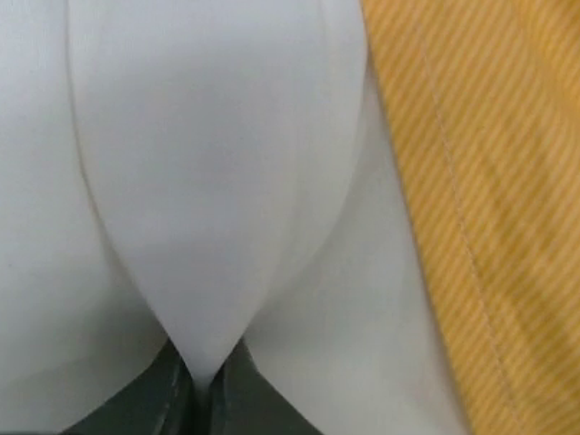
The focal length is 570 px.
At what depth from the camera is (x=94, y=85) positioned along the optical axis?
13.8 cm

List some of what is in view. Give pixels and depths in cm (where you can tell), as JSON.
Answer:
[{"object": "pillow", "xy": [208, 177]}, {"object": "pillowcase", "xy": [552, 207], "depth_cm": 13.8}]

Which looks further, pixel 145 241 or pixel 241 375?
pixel 145 241

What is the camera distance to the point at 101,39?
0.140m

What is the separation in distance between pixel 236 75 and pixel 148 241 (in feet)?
0.152

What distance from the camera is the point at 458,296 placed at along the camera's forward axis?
0.466 feet

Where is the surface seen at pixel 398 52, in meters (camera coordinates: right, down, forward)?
(0.024, -0.037, 0.136)

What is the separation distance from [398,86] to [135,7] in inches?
2.65

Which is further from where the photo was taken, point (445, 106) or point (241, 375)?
point (445, 106)

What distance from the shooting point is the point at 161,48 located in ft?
0.464

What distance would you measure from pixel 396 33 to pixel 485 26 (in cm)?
2.0

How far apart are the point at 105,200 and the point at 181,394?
6.2cm

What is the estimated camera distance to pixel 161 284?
134 mm

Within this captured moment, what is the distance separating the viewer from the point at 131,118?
0.455 ft

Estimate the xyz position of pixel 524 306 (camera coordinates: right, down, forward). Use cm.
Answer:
(5.8, 2.2, 14.5)

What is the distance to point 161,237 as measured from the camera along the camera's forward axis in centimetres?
13.5

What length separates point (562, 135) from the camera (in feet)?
0.449
